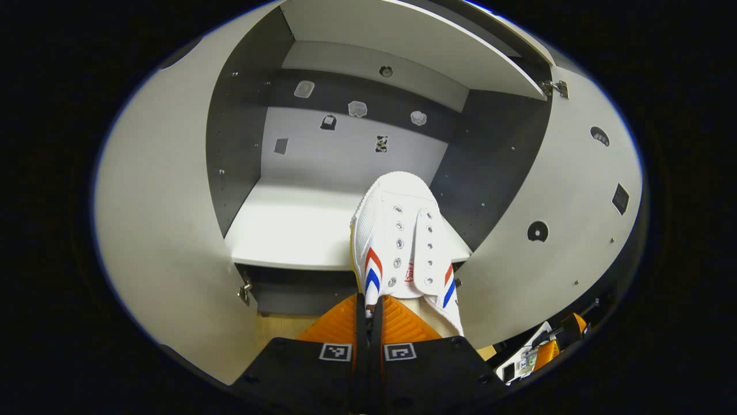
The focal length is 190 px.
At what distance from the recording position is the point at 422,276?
0.132 meters

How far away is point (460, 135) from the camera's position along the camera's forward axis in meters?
0.384

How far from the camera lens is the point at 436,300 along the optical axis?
0.414 ft

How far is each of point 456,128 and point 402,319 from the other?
47.3cm

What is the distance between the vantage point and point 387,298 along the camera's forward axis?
11.8cm

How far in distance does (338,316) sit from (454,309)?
3.73 inches

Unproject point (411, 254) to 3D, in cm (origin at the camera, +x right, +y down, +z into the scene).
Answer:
(3.6, 4.1, 14.1)

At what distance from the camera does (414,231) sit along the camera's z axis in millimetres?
148

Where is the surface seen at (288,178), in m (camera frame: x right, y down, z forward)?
(-0.175, -0.078, 0.376)

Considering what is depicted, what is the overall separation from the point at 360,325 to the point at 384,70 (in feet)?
1.352

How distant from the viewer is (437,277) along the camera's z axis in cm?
13.4

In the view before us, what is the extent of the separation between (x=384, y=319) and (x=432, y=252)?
0.076m

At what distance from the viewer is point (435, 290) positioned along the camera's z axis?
0.421ft

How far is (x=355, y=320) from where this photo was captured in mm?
89

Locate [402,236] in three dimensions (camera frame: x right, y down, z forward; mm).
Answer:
(28, 23, 142)

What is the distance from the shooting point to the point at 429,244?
0.480 ft
